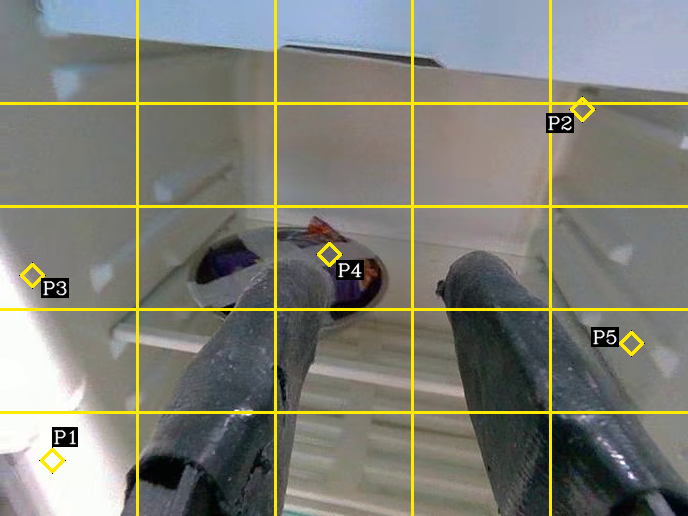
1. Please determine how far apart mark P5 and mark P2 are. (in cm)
22.3
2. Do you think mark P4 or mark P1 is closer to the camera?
mark P1
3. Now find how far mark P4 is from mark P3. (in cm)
20.7
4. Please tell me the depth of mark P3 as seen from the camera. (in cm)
22.5
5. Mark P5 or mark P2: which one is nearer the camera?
mark P5
